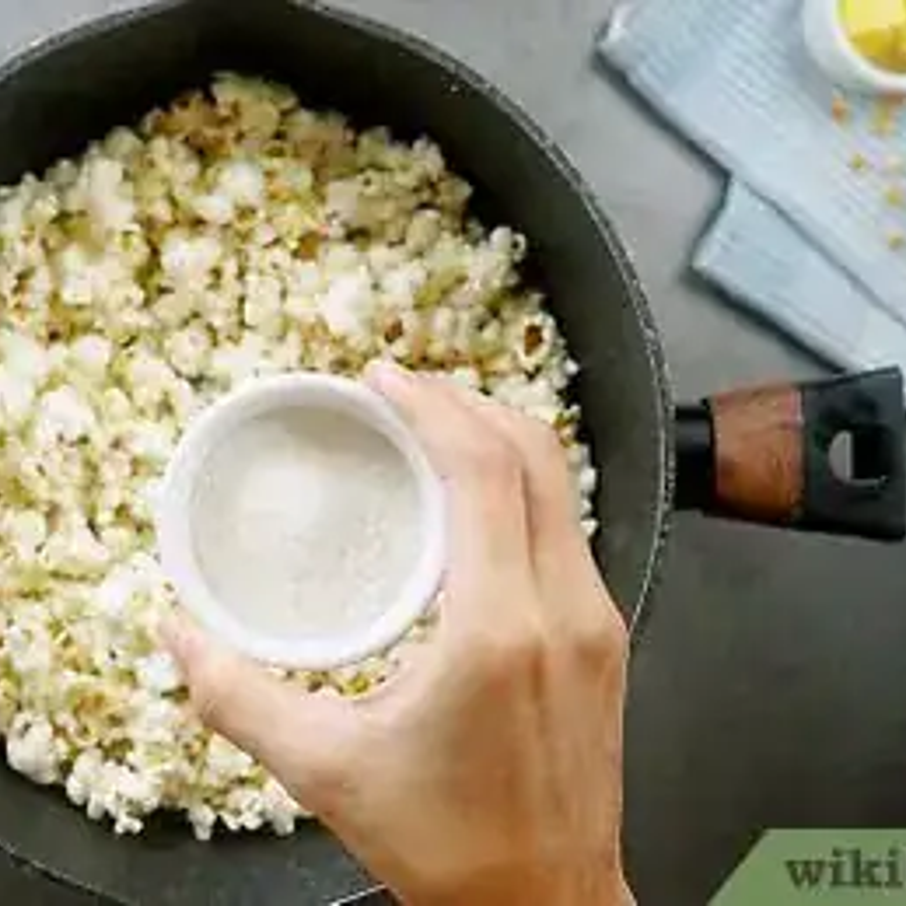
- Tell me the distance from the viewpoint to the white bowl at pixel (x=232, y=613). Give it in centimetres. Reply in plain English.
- Along the camera's viewing axis, the white bowl at pixel (x=232, y=613) is 92.0 centimetres out.
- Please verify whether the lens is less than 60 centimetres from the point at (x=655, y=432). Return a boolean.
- false
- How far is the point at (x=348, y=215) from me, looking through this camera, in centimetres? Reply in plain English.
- The range from the camera to the point at (x=348, y=215) is 103.7 centimetres.
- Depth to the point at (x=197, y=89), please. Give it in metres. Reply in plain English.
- The depth of the point at (x=197, y=89) is 1.046 metres.
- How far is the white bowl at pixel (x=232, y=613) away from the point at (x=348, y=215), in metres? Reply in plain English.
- In the real scene, the white bowl at pixel (x=232, y=613) and the point at (x=348, y=215) are separated by 0.168 metres, point to point.
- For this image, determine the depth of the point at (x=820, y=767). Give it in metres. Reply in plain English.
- From the viewpoint of this photo, the point at (x=820, y=767) is 1.156 metres away.
